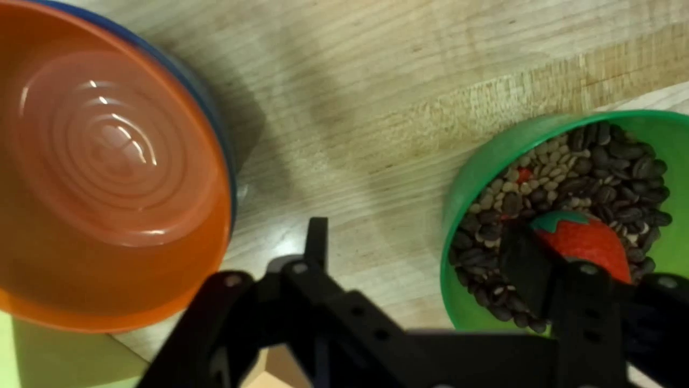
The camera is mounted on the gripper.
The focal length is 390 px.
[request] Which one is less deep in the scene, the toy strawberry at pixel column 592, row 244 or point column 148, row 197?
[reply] The toy strawberry at pixel column 592, row 244.
